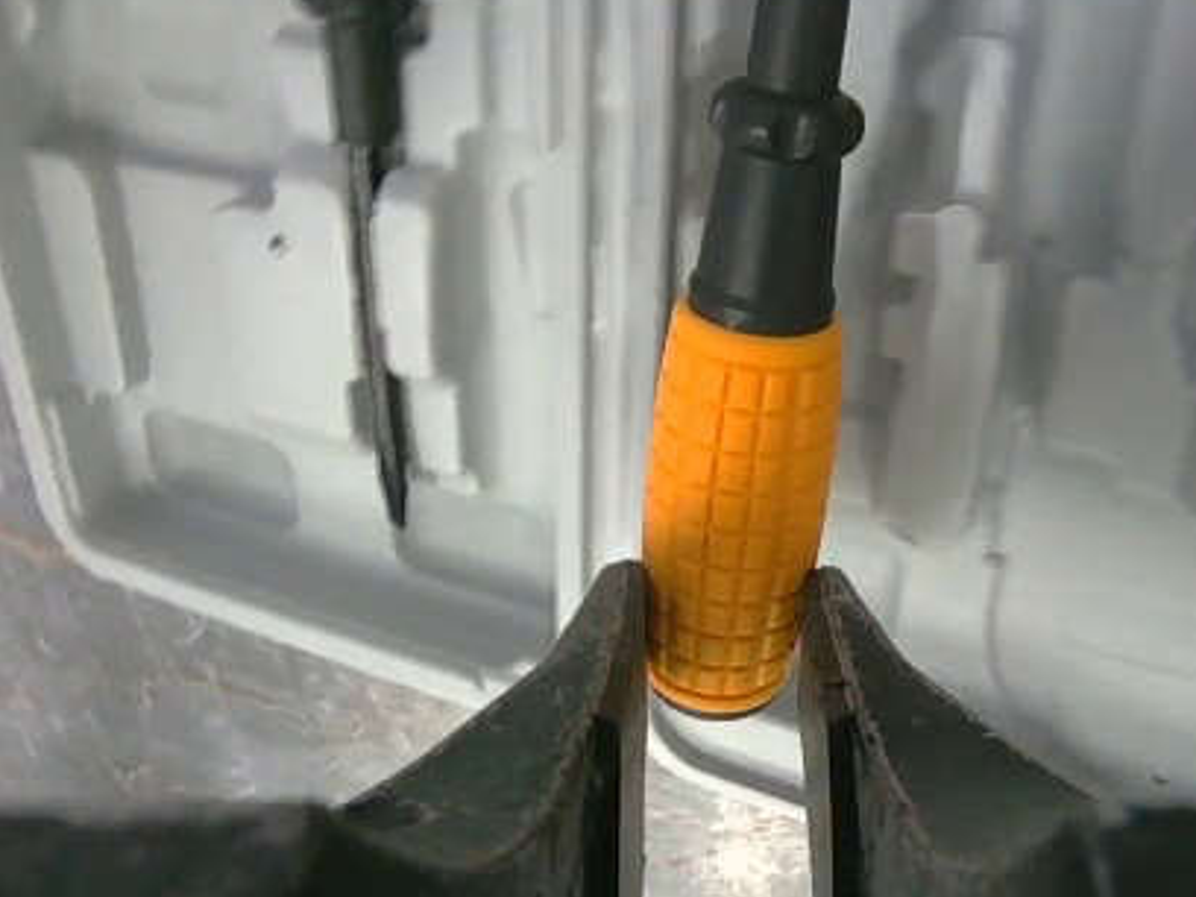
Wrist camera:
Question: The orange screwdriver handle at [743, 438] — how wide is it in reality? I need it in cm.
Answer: 2.1 cm.

